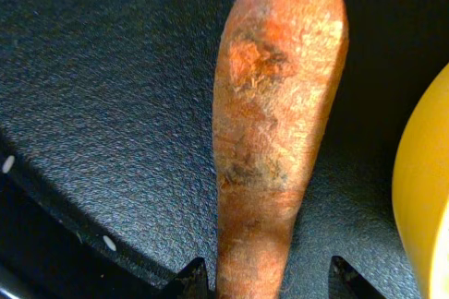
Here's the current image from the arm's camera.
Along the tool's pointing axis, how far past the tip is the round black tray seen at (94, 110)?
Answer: That'd be 1.9 cm.
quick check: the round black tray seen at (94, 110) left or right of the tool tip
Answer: Left, judging by the image.
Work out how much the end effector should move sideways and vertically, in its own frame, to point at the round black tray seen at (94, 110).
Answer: Move the gripper 5.3 cm left and 4.7 cm up.
